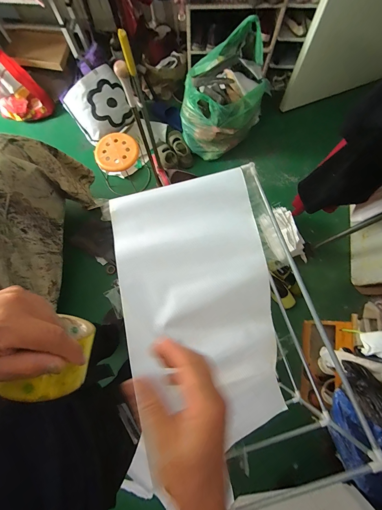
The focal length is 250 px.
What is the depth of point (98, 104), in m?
1.330
